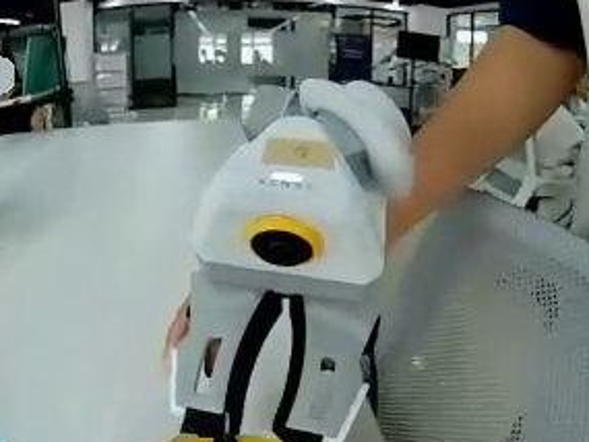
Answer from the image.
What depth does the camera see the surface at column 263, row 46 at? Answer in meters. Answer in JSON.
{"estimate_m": 5.017}

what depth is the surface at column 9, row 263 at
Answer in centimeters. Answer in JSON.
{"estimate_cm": 46.4}

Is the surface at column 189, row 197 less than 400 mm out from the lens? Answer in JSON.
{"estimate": false}

